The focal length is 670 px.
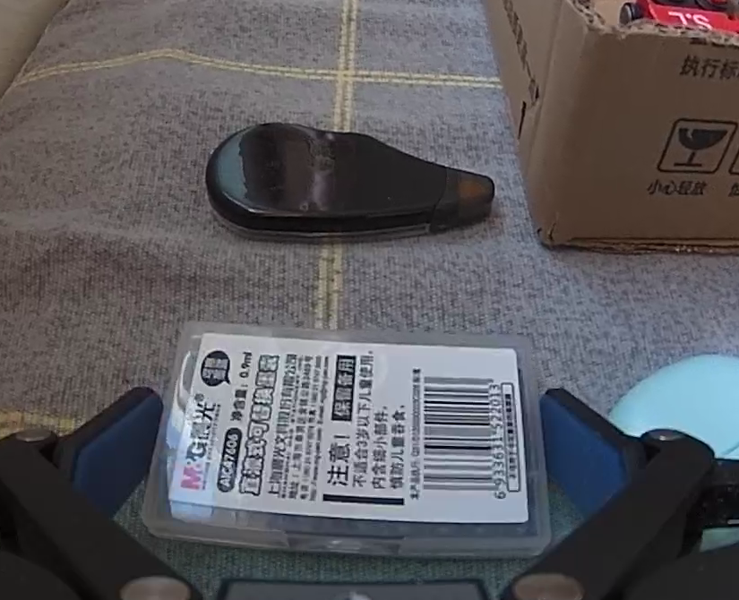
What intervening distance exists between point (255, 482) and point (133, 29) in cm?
21.5

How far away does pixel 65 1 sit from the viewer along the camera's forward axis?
0.306 metres

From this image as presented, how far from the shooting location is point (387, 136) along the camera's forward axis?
0.226m

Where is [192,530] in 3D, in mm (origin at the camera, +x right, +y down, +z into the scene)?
(-36, 49, 131)

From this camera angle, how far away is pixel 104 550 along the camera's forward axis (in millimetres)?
69

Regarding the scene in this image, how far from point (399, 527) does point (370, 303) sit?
73 mm

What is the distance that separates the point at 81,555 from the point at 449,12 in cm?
27.6

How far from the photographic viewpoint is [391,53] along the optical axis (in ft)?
0.854

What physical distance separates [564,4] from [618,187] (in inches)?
2.12

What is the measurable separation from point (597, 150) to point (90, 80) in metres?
0.190

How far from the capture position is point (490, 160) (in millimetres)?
226

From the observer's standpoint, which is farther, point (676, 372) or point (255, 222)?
point (255, 222)

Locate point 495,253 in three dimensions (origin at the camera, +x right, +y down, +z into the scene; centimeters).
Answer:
(3.8, -1.3, 19.7)

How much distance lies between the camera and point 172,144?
21.5 centimetres

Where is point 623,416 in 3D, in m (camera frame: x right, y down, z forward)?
(0.059, 0.028, 0.147)

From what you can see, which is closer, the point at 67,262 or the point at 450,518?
the point at 450,518

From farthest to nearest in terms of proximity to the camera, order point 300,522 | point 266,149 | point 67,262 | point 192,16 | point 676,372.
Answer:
point 192,16
point 266,149
point 67,262
point 676,372
point 300,522

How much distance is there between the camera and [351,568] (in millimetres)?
138

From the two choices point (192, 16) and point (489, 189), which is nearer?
point (489, 189)

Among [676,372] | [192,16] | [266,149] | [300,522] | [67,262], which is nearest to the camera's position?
[300,522]

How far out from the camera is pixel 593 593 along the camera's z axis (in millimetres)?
63

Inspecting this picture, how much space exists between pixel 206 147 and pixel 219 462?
119mm

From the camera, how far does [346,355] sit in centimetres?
15.5
